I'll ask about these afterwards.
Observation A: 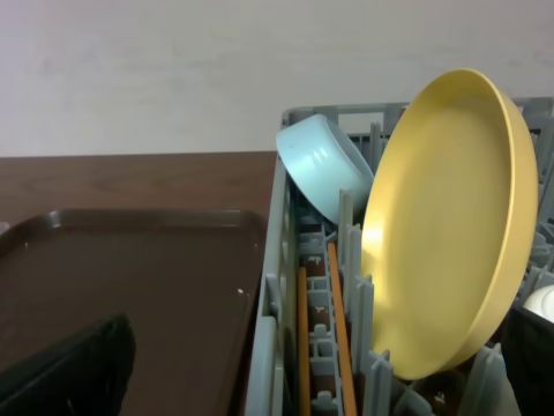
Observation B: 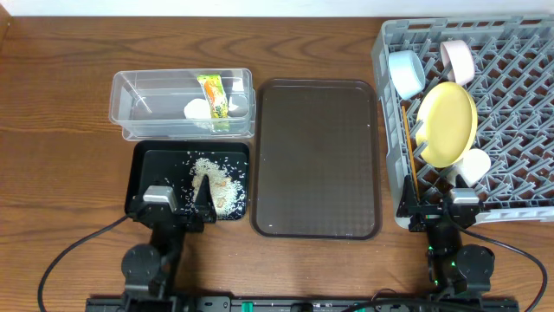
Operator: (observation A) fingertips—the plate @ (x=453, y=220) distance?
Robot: 18.3 centimeters
